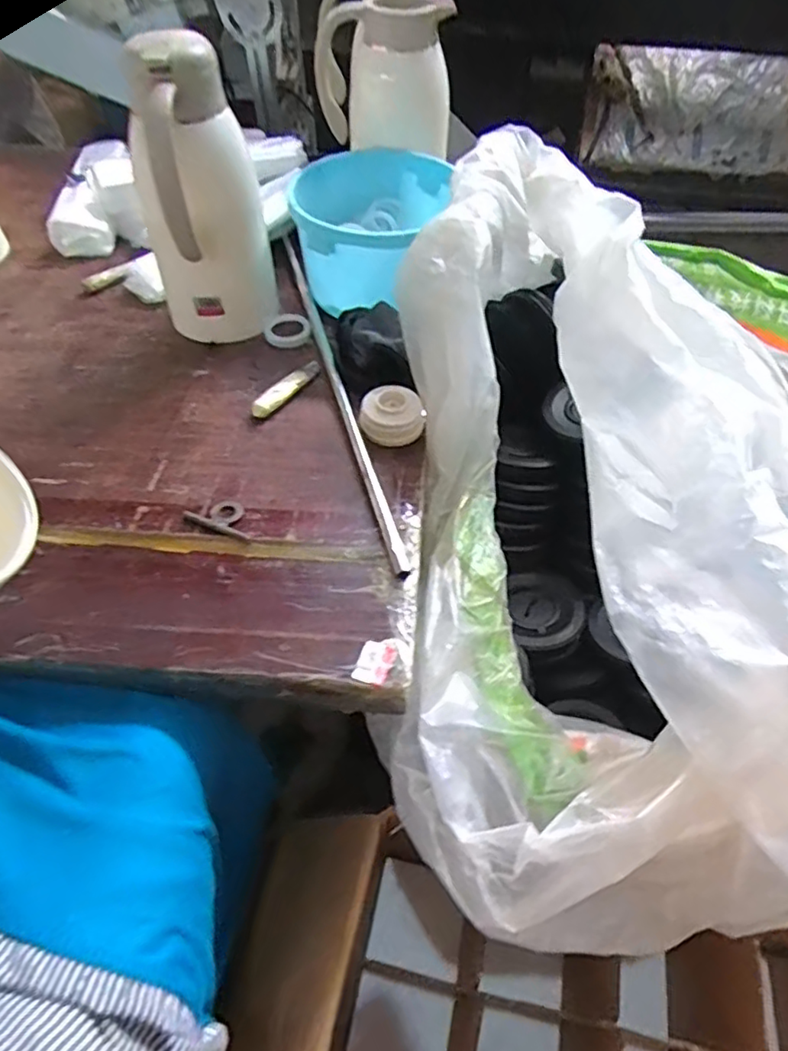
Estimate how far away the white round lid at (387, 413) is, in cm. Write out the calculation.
Edges: (358, 416), (425, 416)
Actual span ~ 6.9 cm
Apparent span = 425 - 358 = 67 px
Focal length ~ 610 px
Distance from the camera = focal length * actual span / apparent span = 610 * 6.9 / 67 = 62.8 cm
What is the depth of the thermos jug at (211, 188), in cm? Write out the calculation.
Edges: (160, 30), (235, 343)
Actual span ~ 30.9 cm
Apparent span = sqrt((235 - 160)**2 + (343 - 30)**2) = 322 px
Distance from the camera = focal length * actual span / apparent span = 610 * 30.9 / 322 = 58.5 cm
